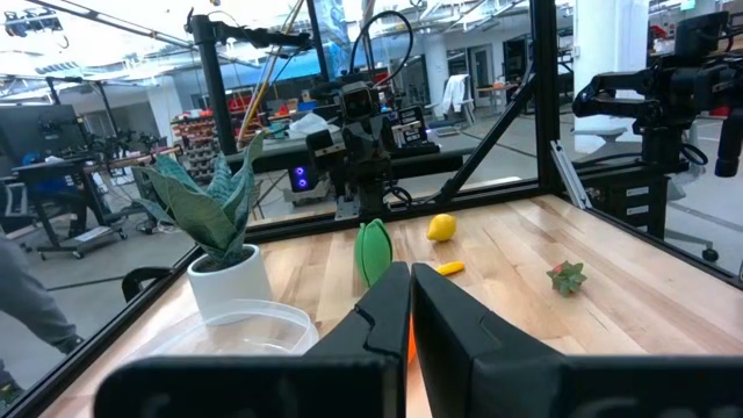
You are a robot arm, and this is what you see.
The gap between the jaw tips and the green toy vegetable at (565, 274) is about 377 mm.
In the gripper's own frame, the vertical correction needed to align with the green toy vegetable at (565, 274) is 154 mm down.
